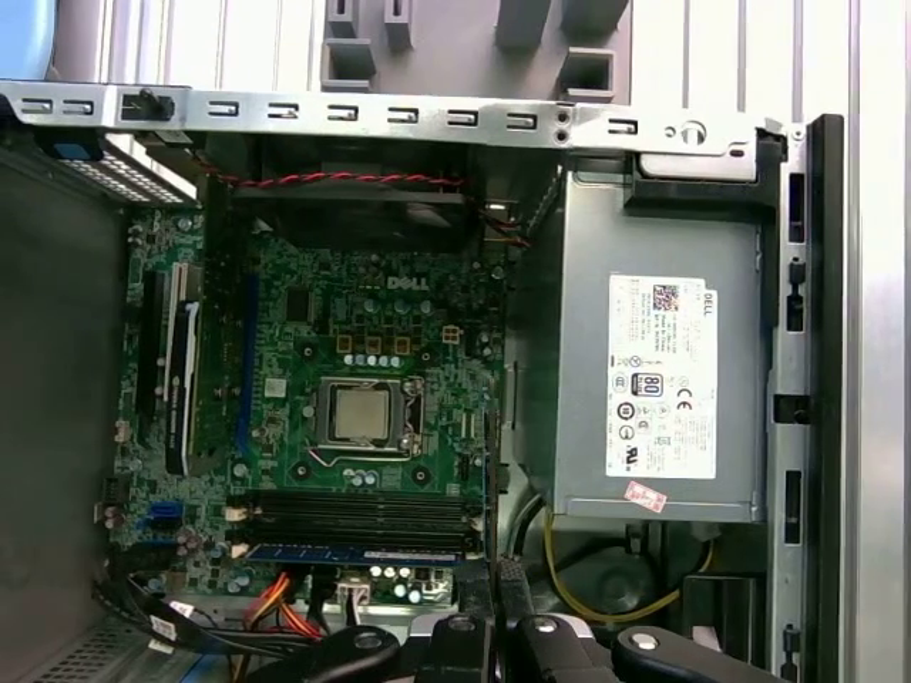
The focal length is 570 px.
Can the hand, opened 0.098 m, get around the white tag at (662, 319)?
yes
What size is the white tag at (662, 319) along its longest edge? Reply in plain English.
Estimated 0.077 m.
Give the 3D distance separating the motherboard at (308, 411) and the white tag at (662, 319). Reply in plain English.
It comes to 0.223 m.
